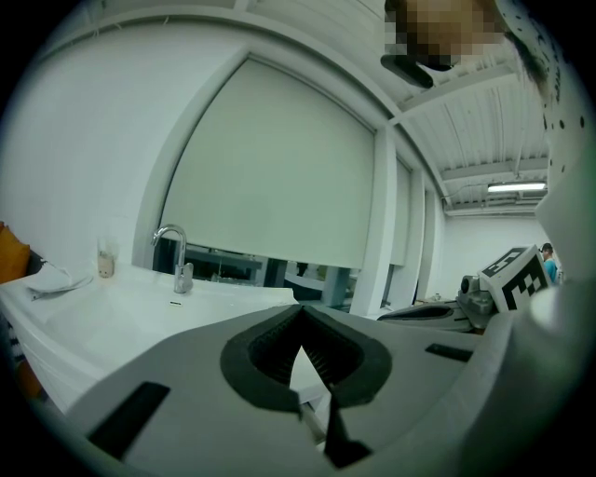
How much further away from here is point (388,301) than the tap at pixel (181,274), in inches? 58 inches.
What distance separates point (418,149) from the camera, in inches? 63 inches.
Give an estimate of the distance between point (388,301) and the tap at pixel (181,274). Measure in inches. 98 inches.
